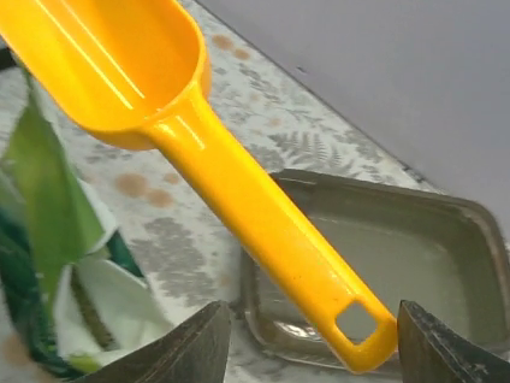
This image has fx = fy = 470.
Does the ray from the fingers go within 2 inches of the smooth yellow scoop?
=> No
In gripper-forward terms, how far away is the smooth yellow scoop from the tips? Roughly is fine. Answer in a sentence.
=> The smooth yellow scoop is 4 inches ahead.
